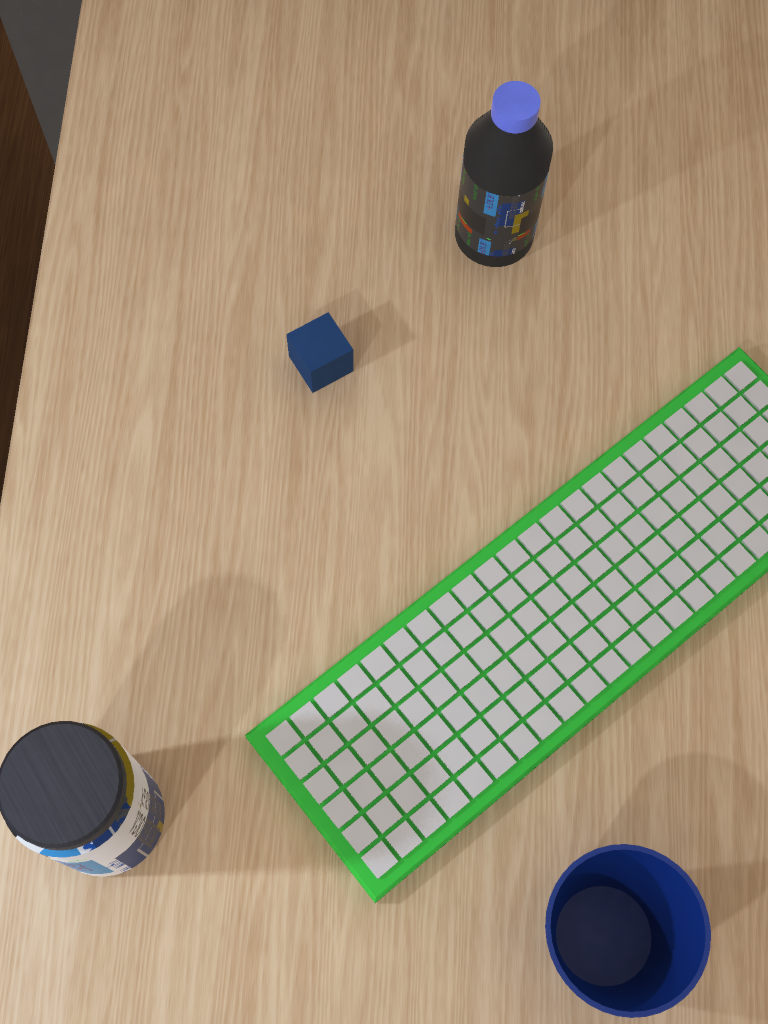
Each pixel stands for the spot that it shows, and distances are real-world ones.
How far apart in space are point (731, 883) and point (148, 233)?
1.966 ft

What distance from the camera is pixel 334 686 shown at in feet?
2.754

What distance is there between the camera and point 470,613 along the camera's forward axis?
0.860m

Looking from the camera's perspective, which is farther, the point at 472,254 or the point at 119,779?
the point at 472,254

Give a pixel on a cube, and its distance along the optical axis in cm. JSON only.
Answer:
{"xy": [320, 352], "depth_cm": 90.2}

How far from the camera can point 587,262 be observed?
0.967m

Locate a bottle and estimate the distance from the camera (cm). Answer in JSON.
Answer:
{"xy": [503, 178], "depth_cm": 86.4}

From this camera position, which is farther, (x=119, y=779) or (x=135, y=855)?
(x=135, y=855)

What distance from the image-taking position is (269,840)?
82.3 centimetres

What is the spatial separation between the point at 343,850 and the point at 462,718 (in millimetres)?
109

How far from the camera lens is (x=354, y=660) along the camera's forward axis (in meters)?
0.849

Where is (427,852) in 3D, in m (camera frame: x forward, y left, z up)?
(0.808, -0.026, -0.207)

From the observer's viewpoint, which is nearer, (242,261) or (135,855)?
(135,855)

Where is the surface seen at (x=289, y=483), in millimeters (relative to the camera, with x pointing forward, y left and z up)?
(905, 64, 19)

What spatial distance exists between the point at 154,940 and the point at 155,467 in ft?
1.011

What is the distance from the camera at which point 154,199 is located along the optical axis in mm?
981

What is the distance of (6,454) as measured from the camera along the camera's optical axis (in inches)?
57.54

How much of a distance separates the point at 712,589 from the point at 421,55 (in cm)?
47.3

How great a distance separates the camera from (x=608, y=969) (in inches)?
31.32
